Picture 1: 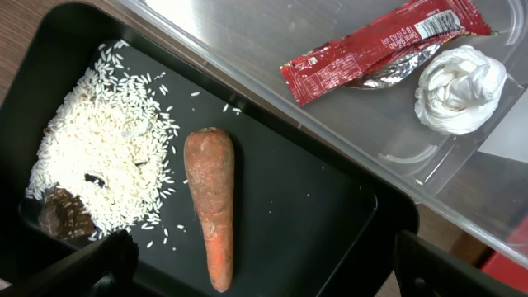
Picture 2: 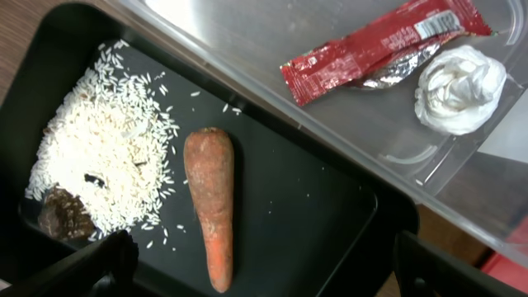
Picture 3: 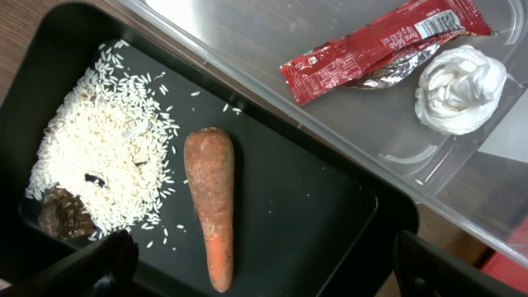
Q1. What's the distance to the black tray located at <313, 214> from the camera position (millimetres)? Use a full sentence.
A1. The black tray located at <313, 214> sits 215 millimetres from the camera.

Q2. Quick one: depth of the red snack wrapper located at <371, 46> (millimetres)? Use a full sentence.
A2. As far as I can tell, the red snack wrapper located at <371, 46> is 175 millimetres from the camera.

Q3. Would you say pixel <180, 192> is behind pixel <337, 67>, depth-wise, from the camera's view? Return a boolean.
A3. true

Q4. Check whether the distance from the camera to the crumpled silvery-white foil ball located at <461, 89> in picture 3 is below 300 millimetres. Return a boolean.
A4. true

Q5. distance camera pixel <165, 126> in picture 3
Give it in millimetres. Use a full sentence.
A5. From where the picture was taken, pixel <165, 126> in picture 3 is about 203 millimetres away.

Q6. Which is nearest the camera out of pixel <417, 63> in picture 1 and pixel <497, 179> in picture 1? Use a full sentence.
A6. Of pixel <417, 63> in picture 1 and pixel <497, 179> in picture 1, the camera is closer to pixel <417, 63> in picture 1.

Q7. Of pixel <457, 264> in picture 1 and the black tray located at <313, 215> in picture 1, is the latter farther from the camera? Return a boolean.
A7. true

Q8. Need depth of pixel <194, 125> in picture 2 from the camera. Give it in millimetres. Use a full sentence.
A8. The image puts pixel <194, 125> in picture 2 at a depth of 204 millimetres.

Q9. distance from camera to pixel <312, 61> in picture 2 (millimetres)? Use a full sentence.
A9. The range from the camera to pixel <312, 61> in picture 2 is 183 millimetres.

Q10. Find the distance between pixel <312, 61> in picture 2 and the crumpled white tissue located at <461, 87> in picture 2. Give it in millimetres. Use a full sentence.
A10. Measured in 3D, the distance from pixel <312, 61> in picture 2 to the crumpled white tissue located at <461, 87> in picture 2 is 91 millimetres.

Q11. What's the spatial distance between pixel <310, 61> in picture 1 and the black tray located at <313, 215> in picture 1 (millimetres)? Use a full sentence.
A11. The distance of pixel <310, 61> in picture 1 from the black tray located at <313, 215> in picture 1 is about 118 millimetres.

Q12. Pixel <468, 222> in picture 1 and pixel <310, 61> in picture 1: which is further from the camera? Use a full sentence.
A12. Looking at pixel <468, 222> in picture 1 and pixel <310, 61> in picture 1, the one further back is pixel <468, 222> in picture 1.

